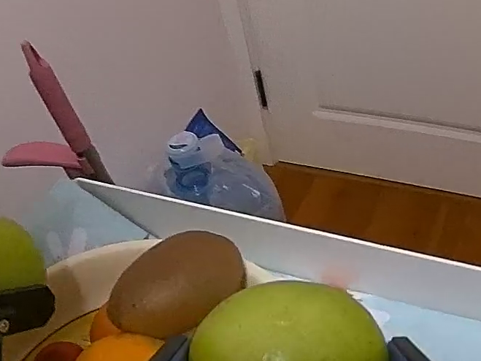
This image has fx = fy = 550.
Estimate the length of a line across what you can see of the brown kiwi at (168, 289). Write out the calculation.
Real size ≈ 6.1 cm
Edge pixels: (121, 329), (229, 240)
Size in the image = sqrt((229 - 121)^2 + (329 - 240)^2) = 140 px
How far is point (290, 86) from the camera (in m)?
1.326
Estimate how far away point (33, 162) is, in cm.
49.3
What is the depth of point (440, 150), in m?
1.274
